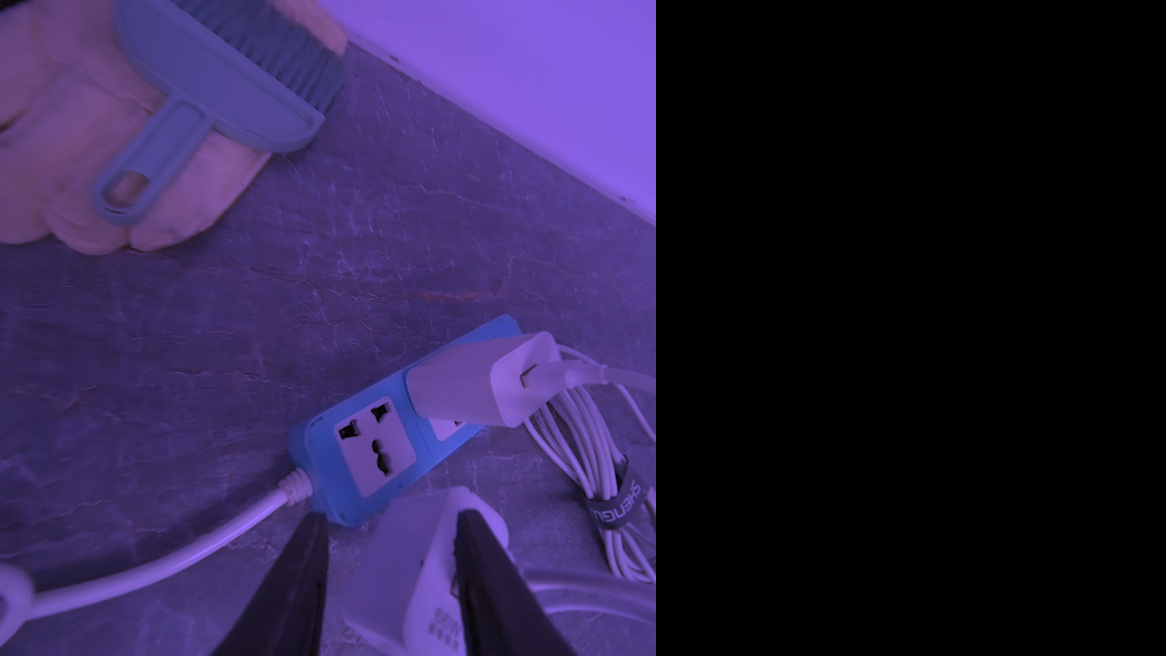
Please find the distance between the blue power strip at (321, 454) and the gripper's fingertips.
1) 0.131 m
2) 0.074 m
2
